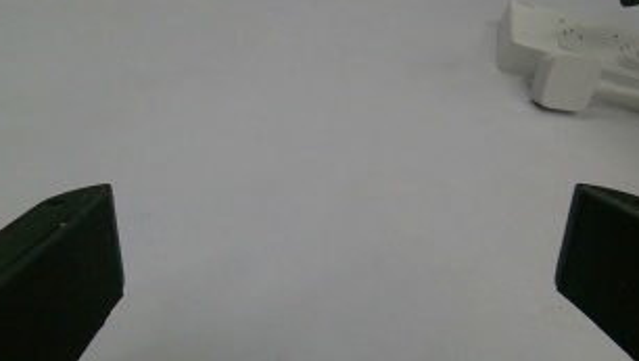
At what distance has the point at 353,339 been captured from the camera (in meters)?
0.170

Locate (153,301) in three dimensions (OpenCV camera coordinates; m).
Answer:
(-0.061, 0.045, 0.164)

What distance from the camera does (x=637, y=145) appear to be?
31.0 cm

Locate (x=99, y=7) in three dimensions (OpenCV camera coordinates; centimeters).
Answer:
(-14.7, -11.6, 30.2)

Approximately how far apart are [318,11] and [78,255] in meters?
0.319

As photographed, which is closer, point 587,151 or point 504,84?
point 587,151

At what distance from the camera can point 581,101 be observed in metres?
0.317

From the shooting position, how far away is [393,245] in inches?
8.10

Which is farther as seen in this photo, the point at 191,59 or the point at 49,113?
the point at 191,59

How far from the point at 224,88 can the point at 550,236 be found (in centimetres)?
19.3

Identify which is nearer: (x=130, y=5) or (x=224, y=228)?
(x=224, y=228)

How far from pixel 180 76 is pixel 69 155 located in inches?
3.31

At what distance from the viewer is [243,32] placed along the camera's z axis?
12.34 inches

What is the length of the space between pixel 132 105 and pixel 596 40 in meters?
0.343

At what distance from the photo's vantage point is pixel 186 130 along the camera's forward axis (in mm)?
233

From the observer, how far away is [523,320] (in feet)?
0.625

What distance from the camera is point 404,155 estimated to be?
25.2cm
